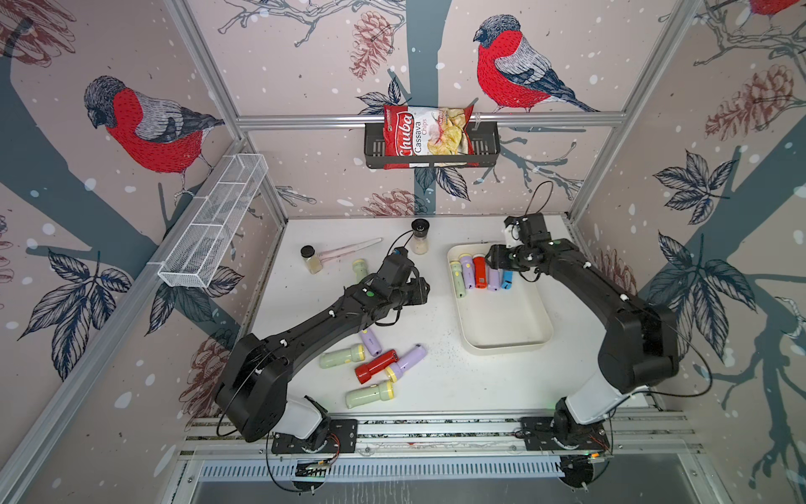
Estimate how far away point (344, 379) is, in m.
0.840
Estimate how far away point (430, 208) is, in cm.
125.5
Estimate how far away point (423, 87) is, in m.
0.912
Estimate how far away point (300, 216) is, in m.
1.268
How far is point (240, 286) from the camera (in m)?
1.001
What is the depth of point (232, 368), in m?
0.440
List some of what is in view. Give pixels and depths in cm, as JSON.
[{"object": "red flashlight", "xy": [365, 372], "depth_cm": 81.3}, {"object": "green flashlight front", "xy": [384, 390], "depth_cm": 78.1}, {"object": "white wire mesh basket", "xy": [194, 258], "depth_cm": 71.8}, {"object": "small jar with black lid", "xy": [315, 266], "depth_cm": 104.6}, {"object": "red cassava chips bag", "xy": [408, 130], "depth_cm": 88.6}]
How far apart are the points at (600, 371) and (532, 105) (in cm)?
77.7
